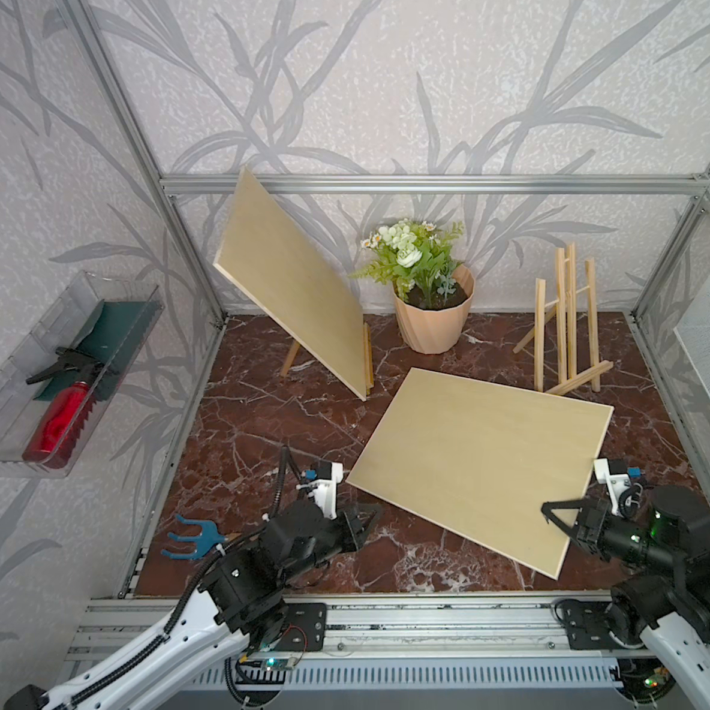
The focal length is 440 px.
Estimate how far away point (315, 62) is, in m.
0.803
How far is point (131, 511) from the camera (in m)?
0.895
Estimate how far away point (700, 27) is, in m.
0.764
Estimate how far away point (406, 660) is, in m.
0.726
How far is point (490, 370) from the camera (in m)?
1.111
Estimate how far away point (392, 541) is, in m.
0.848
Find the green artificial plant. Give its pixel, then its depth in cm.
(420, 258), 93.3 cm
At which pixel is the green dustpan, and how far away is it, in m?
(109, 344), 0.726 m
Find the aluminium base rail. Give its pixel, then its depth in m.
(376, 653), 0.733 m
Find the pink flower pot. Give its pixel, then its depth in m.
(424, 331), 1.040 m
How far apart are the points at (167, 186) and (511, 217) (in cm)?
77.2
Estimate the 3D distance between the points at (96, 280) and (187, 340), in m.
0.363
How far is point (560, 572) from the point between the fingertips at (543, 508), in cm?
9.3
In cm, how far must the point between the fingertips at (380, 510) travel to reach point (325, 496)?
11.2
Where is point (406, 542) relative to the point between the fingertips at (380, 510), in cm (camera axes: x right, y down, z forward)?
4.5, 8.7, 7.3
